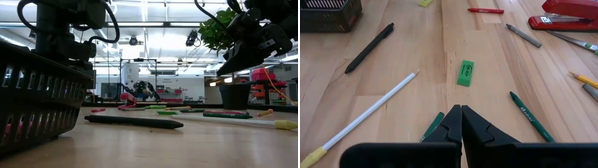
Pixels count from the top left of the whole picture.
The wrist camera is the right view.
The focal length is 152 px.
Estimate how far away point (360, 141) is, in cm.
18.6
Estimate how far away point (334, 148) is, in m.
0.18
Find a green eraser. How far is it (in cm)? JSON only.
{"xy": [466, 74], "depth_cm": 24.4}
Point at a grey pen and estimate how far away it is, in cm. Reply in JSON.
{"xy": [523, 35], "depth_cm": 31.0}
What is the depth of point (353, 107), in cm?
21.2
